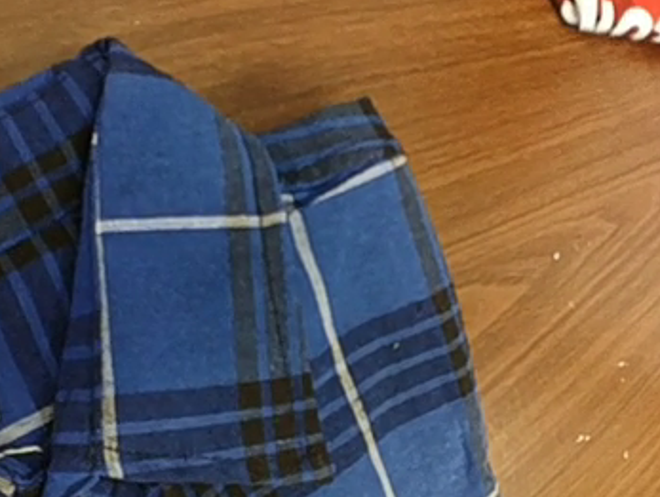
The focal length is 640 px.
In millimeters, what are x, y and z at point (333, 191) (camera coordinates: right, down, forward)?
(1, -16, 181)

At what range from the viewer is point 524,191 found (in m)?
0.283

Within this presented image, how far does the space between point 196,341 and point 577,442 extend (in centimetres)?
21.2

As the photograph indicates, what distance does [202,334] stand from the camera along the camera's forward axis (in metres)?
0.159

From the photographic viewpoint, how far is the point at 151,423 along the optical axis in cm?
14.7

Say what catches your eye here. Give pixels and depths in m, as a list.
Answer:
- white lettering [628,14]: 0.309 m
- blue collar [194,278]: 0.160 m

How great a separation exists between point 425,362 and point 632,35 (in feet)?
0.817

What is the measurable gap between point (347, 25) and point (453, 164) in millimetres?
72

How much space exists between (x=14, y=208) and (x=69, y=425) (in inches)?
2.23

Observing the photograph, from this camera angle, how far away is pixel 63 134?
0.519ft

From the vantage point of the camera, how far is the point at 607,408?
30.0cm

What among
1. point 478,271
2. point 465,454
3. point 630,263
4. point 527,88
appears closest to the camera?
point 465,454

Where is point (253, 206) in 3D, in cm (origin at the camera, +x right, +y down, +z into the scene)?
(-2.0, -1.1, 17.0)

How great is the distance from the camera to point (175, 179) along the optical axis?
162 millimetres

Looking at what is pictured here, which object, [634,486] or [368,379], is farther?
[634,486]

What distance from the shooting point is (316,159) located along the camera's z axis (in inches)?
7.27

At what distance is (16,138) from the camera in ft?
0.510

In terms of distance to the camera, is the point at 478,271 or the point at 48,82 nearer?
the point at 48,82
